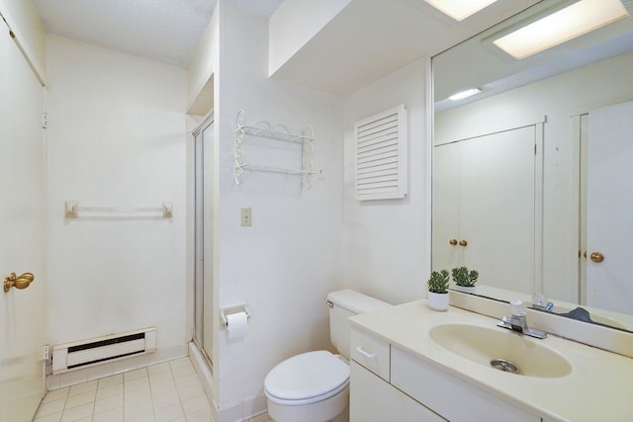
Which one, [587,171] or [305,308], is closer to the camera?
[587,171]

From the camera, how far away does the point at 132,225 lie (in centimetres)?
223

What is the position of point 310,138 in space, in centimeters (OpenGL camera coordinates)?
(-4, 47, -188)

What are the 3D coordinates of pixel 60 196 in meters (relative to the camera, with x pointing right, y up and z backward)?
(-1.79, 0.10, -2.01)

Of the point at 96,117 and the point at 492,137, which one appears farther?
the point at 96,117

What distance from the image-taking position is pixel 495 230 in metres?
1.32

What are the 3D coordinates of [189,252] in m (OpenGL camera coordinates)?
(-1.08, -0.35, -2.42)

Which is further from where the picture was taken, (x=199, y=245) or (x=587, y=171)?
(x=199, y=245)

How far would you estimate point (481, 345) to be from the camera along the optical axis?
1.14m

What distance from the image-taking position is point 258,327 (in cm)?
175

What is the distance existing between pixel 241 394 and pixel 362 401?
88 centimetres

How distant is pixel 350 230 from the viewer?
2043 mm

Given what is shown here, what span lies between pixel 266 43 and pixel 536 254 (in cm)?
181

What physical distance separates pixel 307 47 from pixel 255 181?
0.78 metres

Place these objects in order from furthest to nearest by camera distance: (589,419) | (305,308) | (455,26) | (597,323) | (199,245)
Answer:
(199,245) > (305,308) > (455,26) > (597,323) > (589,419)

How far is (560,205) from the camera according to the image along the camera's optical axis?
1086 mm

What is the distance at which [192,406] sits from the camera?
181 cm

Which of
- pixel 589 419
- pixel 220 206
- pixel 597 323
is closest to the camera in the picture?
pixel 589 419

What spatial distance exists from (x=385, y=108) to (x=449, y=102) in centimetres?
39

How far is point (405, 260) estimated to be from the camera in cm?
162

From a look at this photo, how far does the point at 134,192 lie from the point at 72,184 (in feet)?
1.22

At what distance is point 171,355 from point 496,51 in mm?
2980

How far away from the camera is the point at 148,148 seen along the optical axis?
7.49 feet
